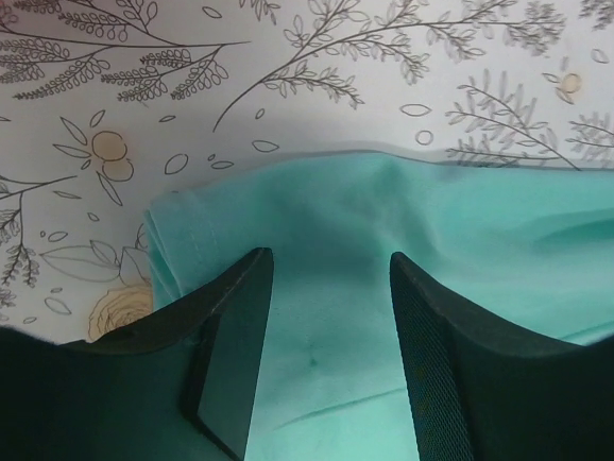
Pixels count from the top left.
Question: How far ahead of the fingertips, along the approach axis, is the mint cloth seen at (x=567, y=253)? Roughly is fine.
Answer: It's 20 millimeters.

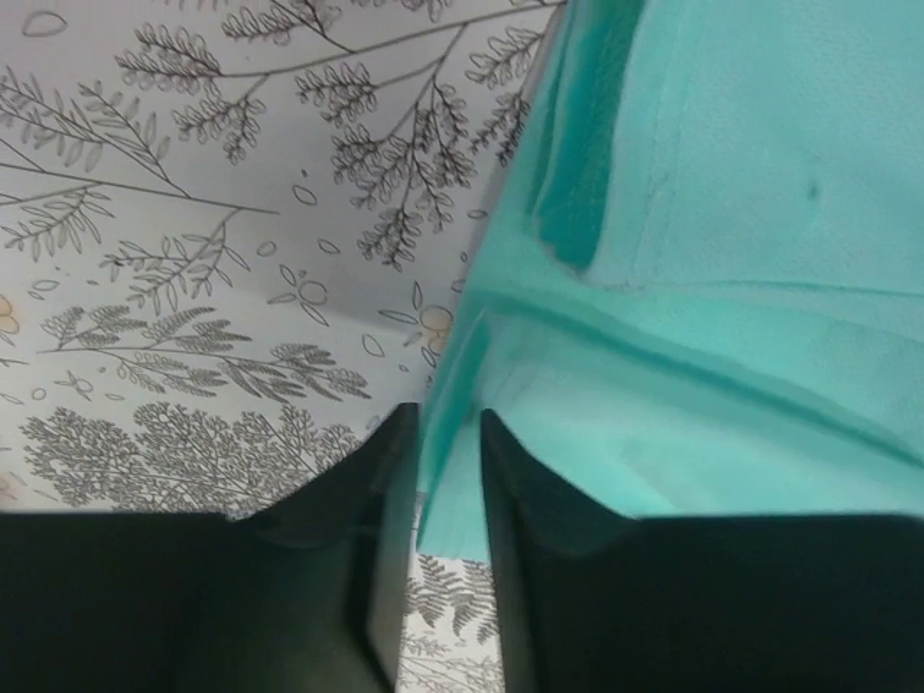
Question: How far ahead of the fingertips, along the approach axis, is the mint cloth seen at (x=690, y=316)? Roughly is fine.
Answer: It's 26 millimeters.

